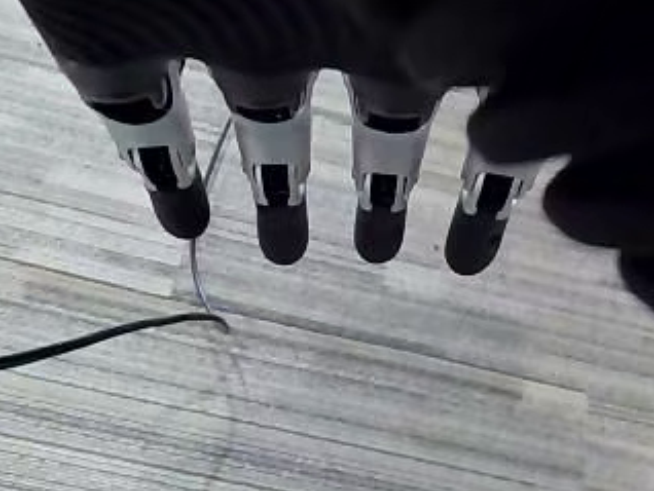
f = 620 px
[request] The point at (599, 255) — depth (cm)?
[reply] 73.3
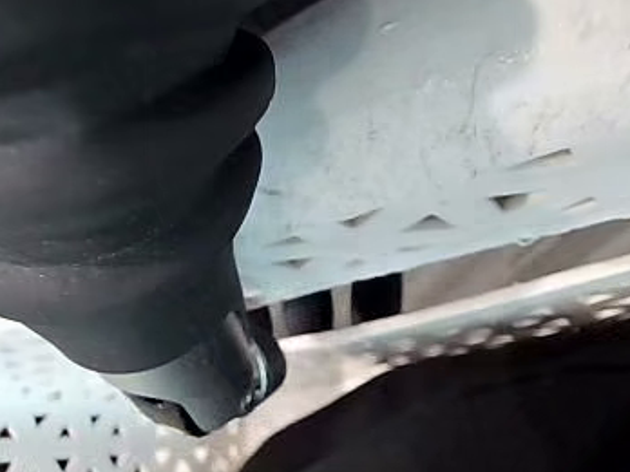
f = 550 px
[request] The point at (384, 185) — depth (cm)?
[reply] 8.0
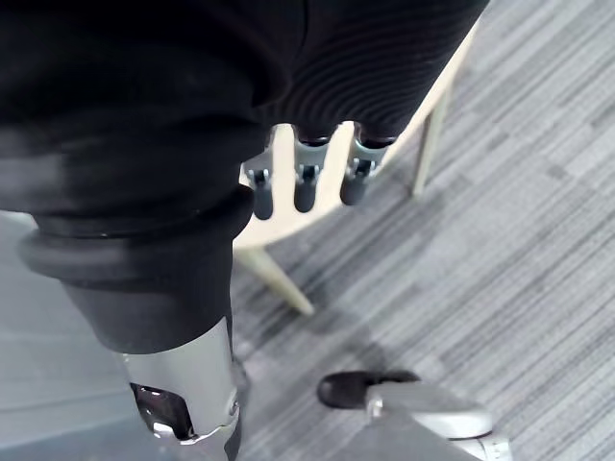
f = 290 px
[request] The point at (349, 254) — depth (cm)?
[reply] 61.7
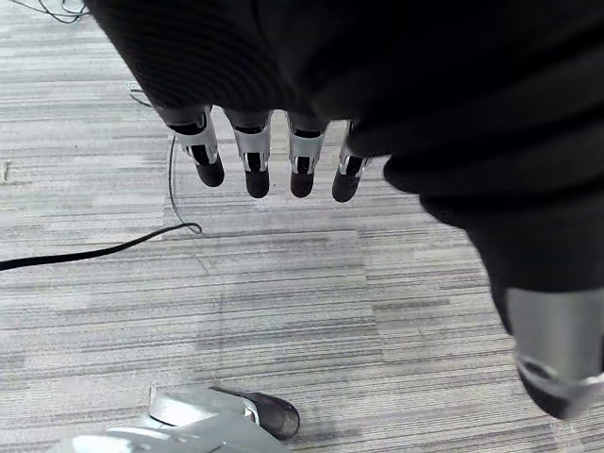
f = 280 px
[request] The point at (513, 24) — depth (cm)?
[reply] 5.9
